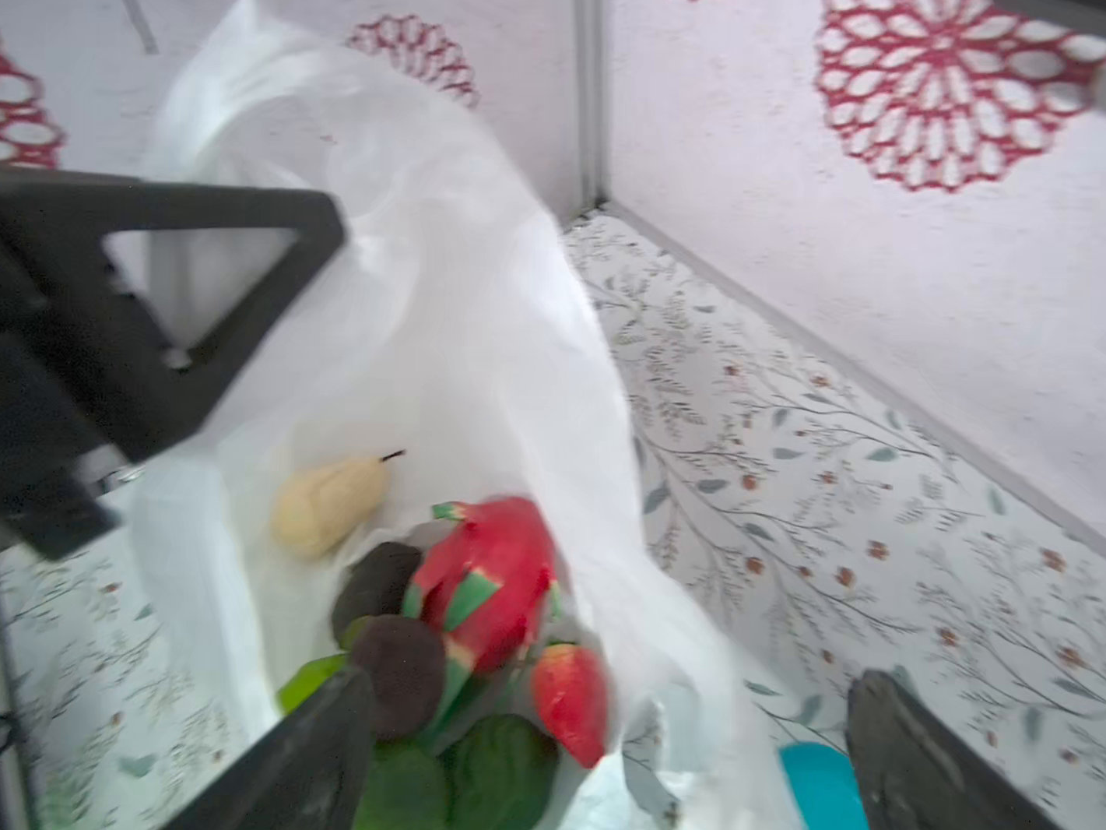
<question>Looking at the picture, would you say the dark brown fruit near (398, 650) is left or right of the strawberry near (569, 689)?</question>
<answer>left</answer>
<question>Is the strawberry near (569, 689) narrow enough to fit between gripper fingers opened all the way to 8.5 cm? Write 1 for yes and 0 for no.</question>
<answer>1</answer>
